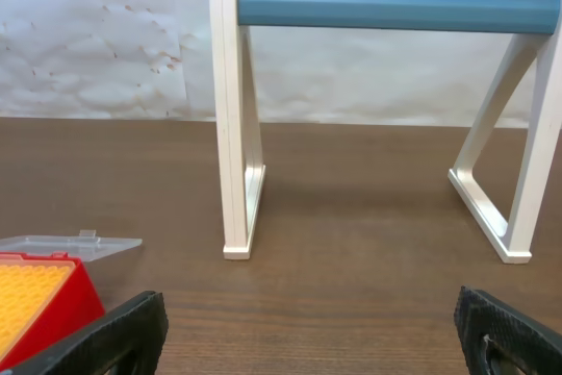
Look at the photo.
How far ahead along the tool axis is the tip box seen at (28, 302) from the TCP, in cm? 9.2 cm
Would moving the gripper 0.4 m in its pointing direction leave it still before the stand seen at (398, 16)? no
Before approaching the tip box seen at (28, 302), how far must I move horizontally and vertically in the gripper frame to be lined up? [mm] left 198 mm and down 106 mm
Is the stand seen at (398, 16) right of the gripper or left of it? right
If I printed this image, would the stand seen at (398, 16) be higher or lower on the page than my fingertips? higher
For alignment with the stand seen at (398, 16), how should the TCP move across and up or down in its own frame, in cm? right 6.5 cm and up 6.7 cm
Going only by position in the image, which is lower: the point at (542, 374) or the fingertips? the point at (542, 374)
